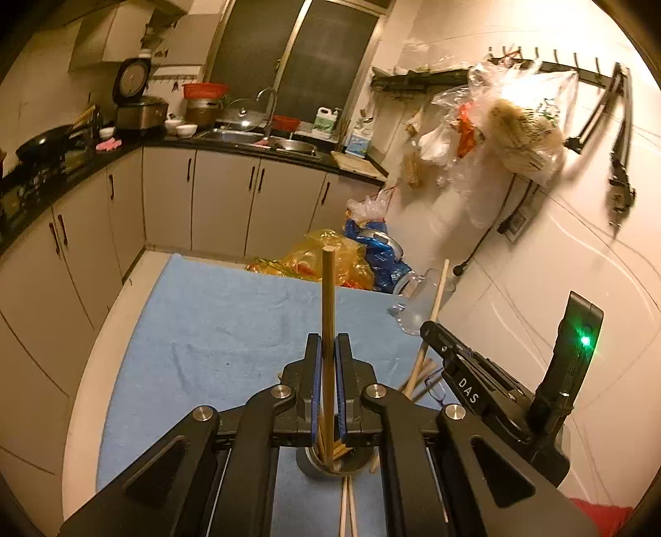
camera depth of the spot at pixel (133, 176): 1.00 m
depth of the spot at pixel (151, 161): 1.06 m
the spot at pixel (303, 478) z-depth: 0.27 m
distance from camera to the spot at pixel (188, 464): 0.04 m
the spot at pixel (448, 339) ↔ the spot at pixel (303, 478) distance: 0.28 m
